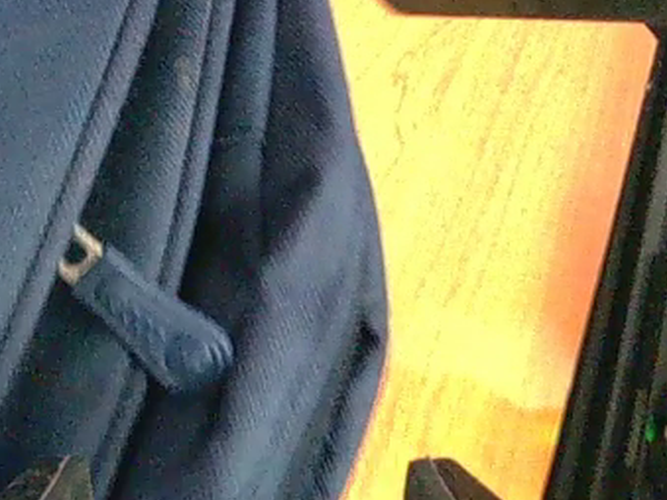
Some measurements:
Out of the spot at x=136, y=453 and the spot at x=343, y=477, closest to the camera is the spot at x=136, y=453.
The distance separating the spot at x=343, y=477 and the spot at x=467, y=170 is roughly 16.8 centimetres.
From the viewpoint of this photo, the spot at x=372, y=65 is 29.0 centimetres away.
Measured from the camera, the spot at x=496, y=28 sits behind the spot at x=185, y=378 by 21.6 centimetres.
Between the spot at x=467, y=170 and the spot at x=325, y=52, the one more in the foreground is the spot at x=325, y=52.
